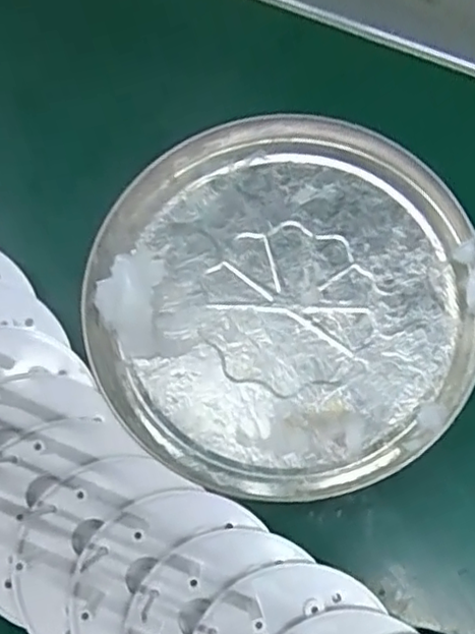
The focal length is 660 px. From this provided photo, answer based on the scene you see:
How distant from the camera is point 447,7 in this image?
258mm

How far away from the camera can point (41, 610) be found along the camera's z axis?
0.191 meters

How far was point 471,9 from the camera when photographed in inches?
9.86

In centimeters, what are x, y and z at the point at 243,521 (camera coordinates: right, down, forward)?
(0.2, 6.0, 19.1)

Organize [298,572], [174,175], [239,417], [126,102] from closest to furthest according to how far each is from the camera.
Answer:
[298,572]
[239,417]
[174,175]
[126,102]

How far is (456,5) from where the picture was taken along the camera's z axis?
0.841 feet

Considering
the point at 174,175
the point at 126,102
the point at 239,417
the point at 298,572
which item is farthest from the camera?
the point at 126,102

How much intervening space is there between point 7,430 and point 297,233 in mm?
113

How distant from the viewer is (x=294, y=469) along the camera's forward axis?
0.669 feet

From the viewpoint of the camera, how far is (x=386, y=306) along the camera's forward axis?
8.62 inches

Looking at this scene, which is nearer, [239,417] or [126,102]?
[239,417]

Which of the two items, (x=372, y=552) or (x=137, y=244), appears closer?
(x=372, y=552)

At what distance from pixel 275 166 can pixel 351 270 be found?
46 millimetres

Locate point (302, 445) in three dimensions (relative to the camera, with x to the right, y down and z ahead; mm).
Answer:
(21, 41, 205)

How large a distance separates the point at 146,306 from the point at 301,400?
58 millimetres

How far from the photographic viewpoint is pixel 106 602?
0.188 meters

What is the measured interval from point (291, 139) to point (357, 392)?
9.3 centimetres

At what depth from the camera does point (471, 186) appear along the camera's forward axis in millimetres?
271

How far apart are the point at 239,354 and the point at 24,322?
0.069 meters

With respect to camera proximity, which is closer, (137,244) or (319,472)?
(319,472)

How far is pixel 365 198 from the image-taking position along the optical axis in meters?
0.231

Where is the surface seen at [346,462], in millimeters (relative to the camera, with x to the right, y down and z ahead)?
(34, 46, 202)

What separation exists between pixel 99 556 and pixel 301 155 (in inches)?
5.84
